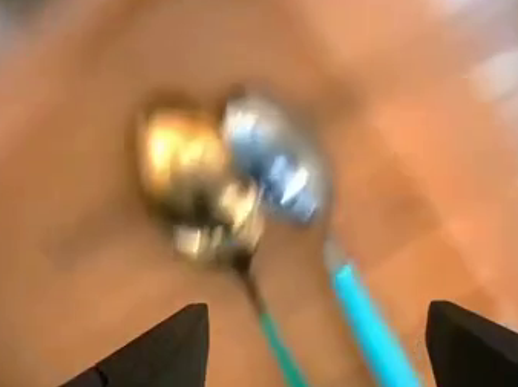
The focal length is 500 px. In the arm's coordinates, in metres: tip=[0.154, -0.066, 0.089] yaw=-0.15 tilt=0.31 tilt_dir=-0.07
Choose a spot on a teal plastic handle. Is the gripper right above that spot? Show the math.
Teal plastic handle: at (382, 351)
Where the gripper would land: (225, 209)
Gap right in the image: about 0.073 m
Gap up in the image: about -0.076 m
Image right, in the arm's axes = (cos(yaw), sin(yaw)) = (cos(-0.15), sin(-0.15)) = (0.989, -0.149)
Image up, in the arm's axes = (-sin(yaw), cos(yaw)) = (0.149, 0.989)
Move = gap right * image right + gap up * image up = 0.073 * (0.989, -0.149) + (-0.076) * (0.149, 0.989) = (0.061, -0.086) m
Goal = tip + move = (0.154, -0.066) + (0.061, -0.086) = (0.215, -0.152) m
Distance to move = sqrt(0.061^2 + (-0.086)^2) = 0.105 m
Lined up (within 0.02 m)? 0.105 >= 0.02, so no
